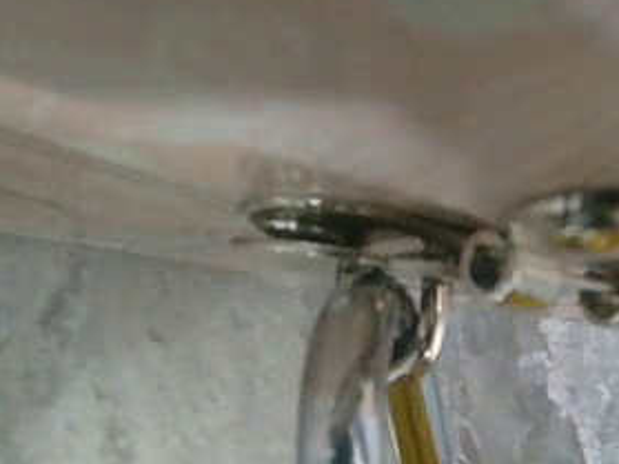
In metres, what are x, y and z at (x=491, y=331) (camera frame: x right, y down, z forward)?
(0.039, 0.022, 0.185)

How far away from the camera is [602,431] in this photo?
22.0 centimetres

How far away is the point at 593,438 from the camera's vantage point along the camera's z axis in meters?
0.22

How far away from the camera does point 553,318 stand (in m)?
0.20

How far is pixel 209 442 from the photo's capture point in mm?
134

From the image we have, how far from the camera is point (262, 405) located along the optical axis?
14.2cm

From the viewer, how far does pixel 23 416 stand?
11.5 centimetres

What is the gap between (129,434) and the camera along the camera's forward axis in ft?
0.41

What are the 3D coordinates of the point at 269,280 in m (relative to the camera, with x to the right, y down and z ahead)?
(-0.006, 0.008, 0.142)

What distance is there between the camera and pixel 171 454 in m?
0.13

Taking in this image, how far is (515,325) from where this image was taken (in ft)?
0.63
